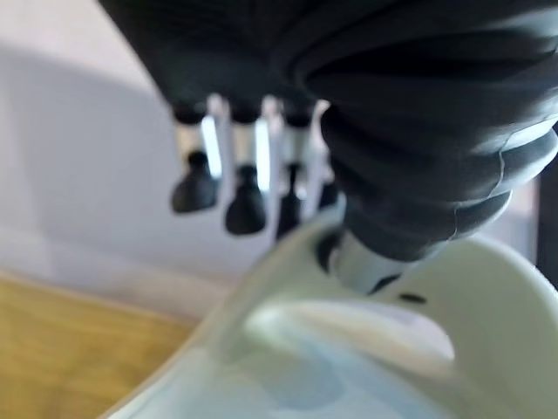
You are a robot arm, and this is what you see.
Q: What depth does the camera see the spot at (x=343, y=169) at? (in inches)
A: The estimated depth of the spot at (x=343, y=169) from the camera is 3.0 inches.
Q: What depth does the camera see the spot at (x=212, y=182) at? (in inches)
A: The estimated depth of the spot at (x=212, y=182) from the camera is 5.3 inches.
Q: What depth does the camera see the spot at (x=404, y=43) at? (in inches)
A: The estimated depth of the spot at (x=404, y=43) from the camera is 2.1 inches.
Q: What depth does the camera see the spot at (x=213, y=17) at? (in inches)
A: The estimated depth of the spot at (x=213, y=17) from the camera is 2.6 inches.
Q: What depth does the camera see the spot at (x=516, y=382) at? (in inches)
A: The estimated depth of the spot at (x=516, y=382) from the camera is 5.4 inches.
Q: What depth does the camera see the spot at (x=434, y=52) at? (in inches)
A: The estimated depth of the spot at (x=434, y=52) from the camera is 2.0 inches.
